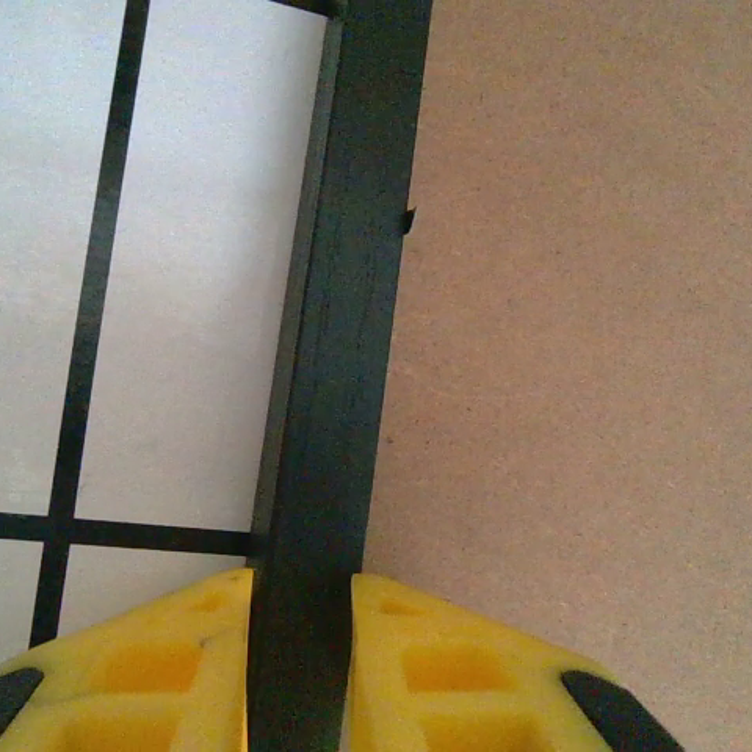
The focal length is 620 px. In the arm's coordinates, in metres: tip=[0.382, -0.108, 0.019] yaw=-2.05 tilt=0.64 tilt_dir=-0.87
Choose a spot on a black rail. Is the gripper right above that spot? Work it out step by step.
Black rail: pixel (347, 314)
Where the gripper would land: (297, 605)
Offset right in the image ≈ 0.006 m
Offset up in the image ≈ 0.044 m
Image right, in the arm's axes = (cos(yaw), sin(yaw)) = (cos(-2.05), sin(-2.05)) = (-0.461, -0.887)
Image up, in the arm's axes = (-sin(yaw), cos(yaw)) = (0.887, -0.461)
Move = offset right × image right + offset up × image up = 0.006 × (-0.461, -0.887) + 0.044 × (0.887, -0.461) = (0.036, -0.026) m
Goal = tip + move = (0.382, -0.108) + (0.036, -0.026) = (0.418, -0.134) m
Length of the move = √(0.036² + (-0.026)²) = 0.044 m
Lined up (within 0.02 m)? 0.044 ≥ 0.02, so no
